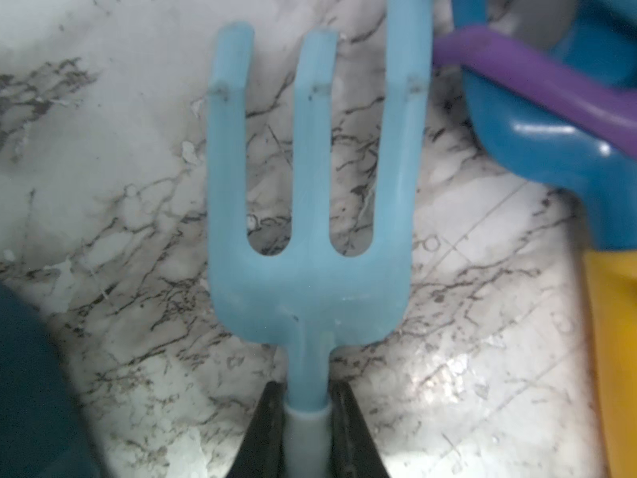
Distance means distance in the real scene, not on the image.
Measure the spot at pixel (x=544, y=159) to the spot at pixel (x=55, y=292), straight line.
Answer:
16.6 cm
Distance of the spot at pixel (x=488, y=132) relative to the spot at pixel (x=118, y=334)?
Answer:
13.6 cm
nearer the camera? the spot at pixel (x=118, y=334) or the spot at pixel (x=488, y=132)
Answer:
the spot at pixel (x=488, y=132)
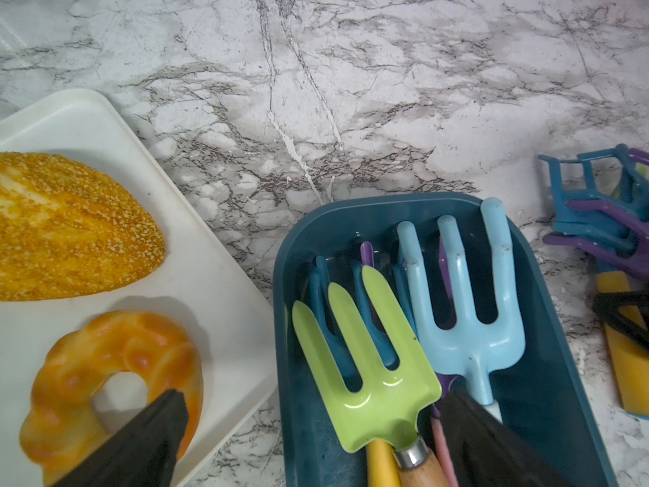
Measure the spot at pixel (x=327, y=44) to the spot at pixel (x=534, y=276), straight line.
Answer:
28.3 cm
Distance of the spot at pixel (x=31, y=302) relative to the spot at pixel (x=561, y=87)?
Answer:
52.8 cm
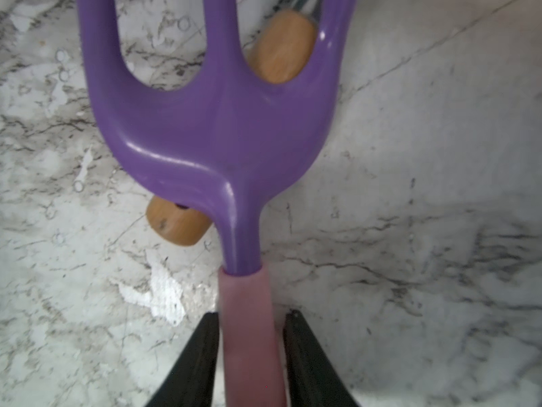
Measure the spot at pixel (x=400, y=303) to the spot at pixel (x=322, y=86), straight line.
Answer:
8.4 cm
Distance of the spot at pixel (x=485, y=302) relative to the spot at pixel (x=349, y=267)?
Answer:
5.1 cm
